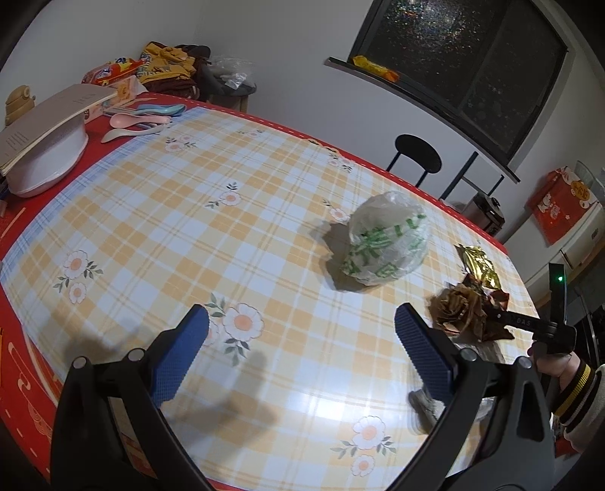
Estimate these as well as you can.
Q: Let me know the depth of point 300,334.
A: About 22.3 centimetres
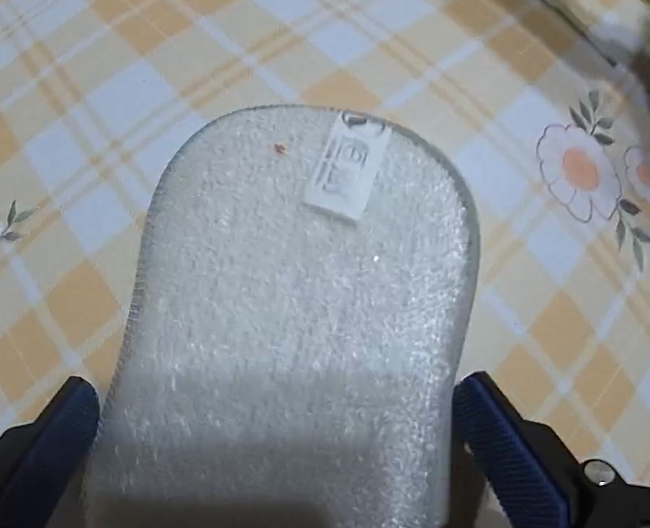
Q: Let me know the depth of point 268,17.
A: About 14.4 centimetres
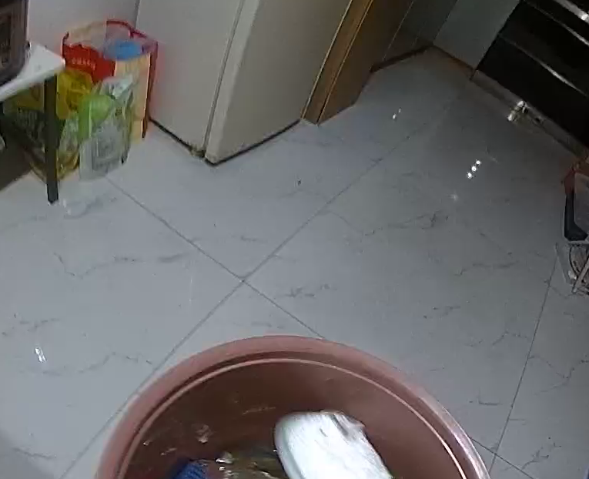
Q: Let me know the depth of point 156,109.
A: About 149.1 centimetres
